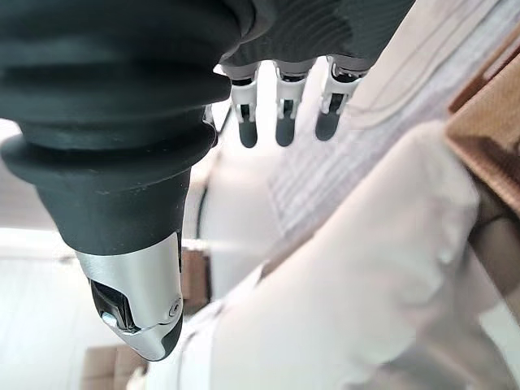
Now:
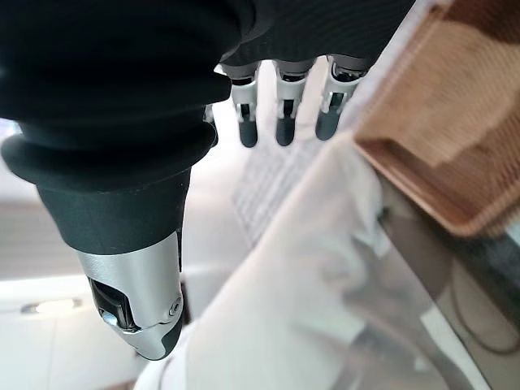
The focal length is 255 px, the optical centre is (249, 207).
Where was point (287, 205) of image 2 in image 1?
[349, 204]
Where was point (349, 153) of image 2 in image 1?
[438, 148]
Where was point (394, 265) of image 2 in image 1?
[484, 297]
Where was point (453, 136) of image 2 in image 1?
out of view
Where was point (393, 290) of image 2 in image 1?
[479, 328]
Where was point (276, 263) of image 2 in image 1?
[332, 272]
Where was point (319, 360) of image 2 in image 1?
out of view
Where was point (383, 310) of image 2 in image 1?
[464, 352]
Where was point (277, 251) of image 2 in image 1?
[334, 258]
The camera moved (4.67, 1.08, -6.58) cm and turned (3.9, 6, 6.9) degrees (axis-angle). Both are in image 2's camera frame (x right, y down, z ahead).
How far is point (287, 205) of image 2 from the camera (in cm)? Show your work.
Match in image 1: (349, 204)
Lens distortion: small
With the camera's turn undone = (349, 204) rotated by (-3.9, -6, -6.9) degrees = (319, 211)
Disparity in x = 319 − 287 = 32 px
Pixels from centre = 319 − 249 = 70 px
Depth = (focal length × move right − pixels from centre × move ahead) / disparity = (255 × 4.67 − 70 × (-6.58)) / 32 = (1190.85 − (-460.6)) / 32 = 1651.45 / 32 = 51.6 cm
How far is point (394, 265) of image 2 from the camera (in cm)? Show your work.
Match in image 1: (484, 297)
Lens distortion: small
With the camera's turn undone = (484, 297) rotated by (-3.9, -6, -6.9) degrees = (452, 282)
Disparity in x = 452 − 394 = 58 px
Pixels from centre = 452 − 249 = 203 px
Depth = (focal length × move right − pixels from centre × move ahead) / disparity = (255 × 4.67 − 203 × (-6.58)) / 58 = (1190.85 − (-1335.74)) / 58 = 2526.59 / 58 = 43.6 cm
